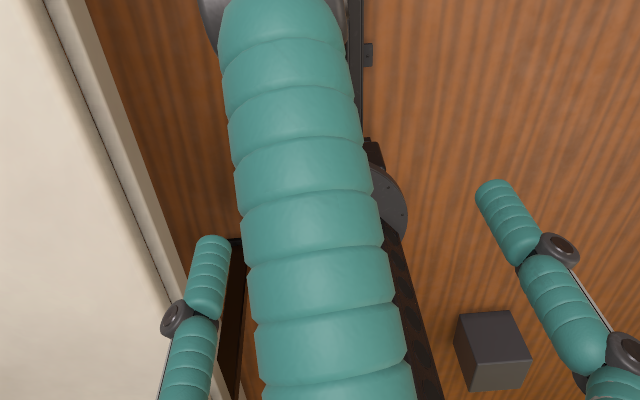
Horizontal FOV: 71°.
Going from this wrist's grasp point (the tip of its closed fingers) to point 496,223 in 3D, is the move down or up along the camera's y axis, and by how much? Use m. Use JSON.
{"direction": "down", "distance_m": 0.028}

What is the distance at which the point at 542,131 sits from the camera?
4.402 feet

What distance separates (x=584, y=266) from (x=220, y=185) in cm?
142.6

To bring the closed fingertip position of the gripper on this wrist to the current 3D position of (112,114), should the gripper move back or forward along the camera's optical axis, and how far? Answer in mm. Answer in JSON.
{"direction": "forward", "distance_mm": 289}

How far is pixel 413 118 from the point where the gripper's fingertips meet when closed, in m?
1.17

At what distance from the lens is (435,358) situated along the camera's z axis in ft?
6.92

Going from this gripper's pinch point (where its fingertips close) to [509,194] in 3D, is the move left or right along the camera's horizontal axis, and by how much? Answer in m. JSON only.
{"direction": "right", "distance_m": 0.070}

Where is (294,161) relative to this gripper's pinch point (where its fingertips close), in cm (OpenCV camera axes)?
(-0.8, 1.5, -13.0)

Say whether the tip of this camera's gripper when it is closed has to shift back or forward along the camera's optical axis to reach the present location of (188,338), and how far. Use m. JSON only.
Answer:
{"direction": "back", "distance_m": 0.018}

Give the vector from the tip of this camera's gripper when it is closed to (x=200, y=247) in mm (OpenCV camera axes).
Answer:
(-57, 39, 17)

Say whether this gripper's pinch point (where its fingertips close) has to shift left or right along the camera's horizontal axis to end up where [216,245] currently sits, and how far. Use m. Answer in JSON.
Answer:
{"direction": "left", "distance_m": 0.050}

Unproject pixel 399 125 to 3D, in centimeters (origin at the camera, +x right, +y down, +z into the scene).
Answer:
(23.2, -21.8, 130.1)

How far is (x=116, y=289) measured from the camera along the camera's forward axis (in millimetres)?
582

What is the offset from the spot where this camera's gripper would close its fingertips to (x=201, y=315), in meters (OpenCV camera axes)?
(-0.051, 0.063, -0.003)

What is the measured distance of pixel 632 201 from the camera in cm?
154.3

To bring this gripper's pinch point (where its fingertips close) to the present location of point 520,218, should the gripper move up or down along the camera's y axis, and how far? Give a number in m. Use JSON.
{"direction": "down", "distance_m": 0.026}

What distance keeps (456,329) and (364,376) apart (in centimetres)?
206.6

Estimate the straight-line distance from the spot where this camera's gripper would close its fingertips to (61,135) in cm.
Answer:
37.1

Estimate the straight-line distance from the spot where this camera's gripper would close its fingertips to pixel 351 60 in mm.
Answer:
1013

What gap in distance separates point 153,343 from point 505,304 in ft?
5.26
